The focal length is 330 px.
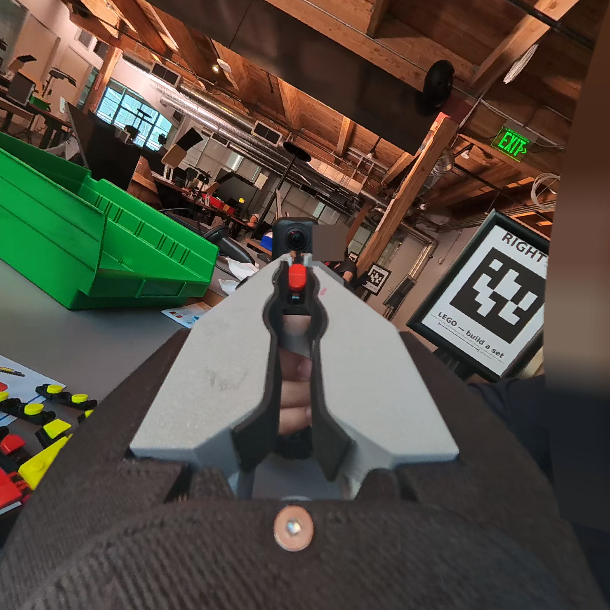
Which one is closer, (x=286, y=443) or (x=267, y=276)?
(x=267, y=276)

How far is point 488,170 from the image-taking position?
477.0cm

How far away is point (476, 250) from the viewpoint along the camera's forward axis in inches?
28.73

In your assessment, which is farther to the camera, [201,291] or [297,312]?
[201,291]

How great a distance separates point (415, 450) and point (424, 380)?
0.019 meters

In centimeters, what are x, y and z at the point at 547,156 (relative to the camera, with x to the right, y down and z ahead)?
(264.6, -162.6, 366.6)

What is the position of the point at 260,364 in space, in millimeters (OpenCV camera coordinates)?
(-11, 15, 84)

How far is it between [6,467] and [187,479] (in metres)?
0.153

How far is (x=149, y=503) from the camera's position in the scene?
2.22 inches

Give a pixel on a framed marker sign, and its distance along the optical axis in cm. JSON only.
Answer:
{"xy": [493, 295], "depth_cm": 72.8}

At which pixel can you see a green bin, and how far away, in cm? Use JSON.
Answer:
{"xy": [73, 227], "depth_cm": 29.9}

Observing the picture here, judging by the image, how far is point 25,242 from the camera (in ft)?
1.046

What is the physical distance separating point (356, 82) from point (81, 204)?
4383 mm

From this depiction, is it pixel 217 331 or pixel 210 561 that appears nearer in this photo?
pixel 210 561

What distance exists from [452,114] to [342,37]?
1.442 meters

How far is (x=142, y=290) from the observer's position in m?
0.361

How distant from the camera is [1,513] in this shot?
0.124 m

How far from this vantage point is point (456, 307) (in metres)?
0.744

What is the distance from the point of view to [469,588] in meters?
0.045
